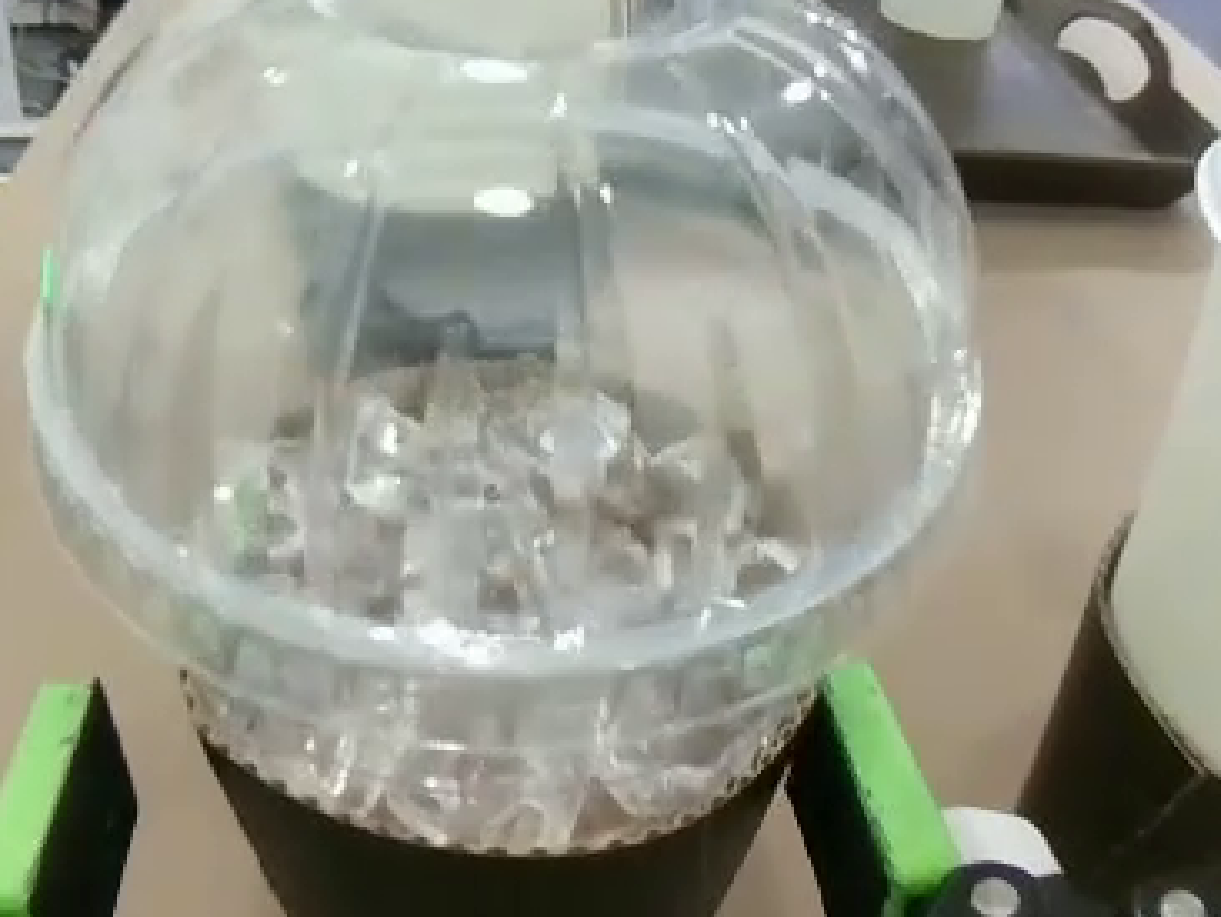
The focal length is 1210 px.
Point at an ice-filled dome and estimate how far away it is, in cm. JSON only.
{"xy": [502, 365], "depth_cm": 7.6}
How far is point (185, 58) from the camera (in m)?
0.091
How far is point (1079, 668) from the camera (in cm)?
17.0
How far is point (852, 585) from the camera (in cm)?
8.4
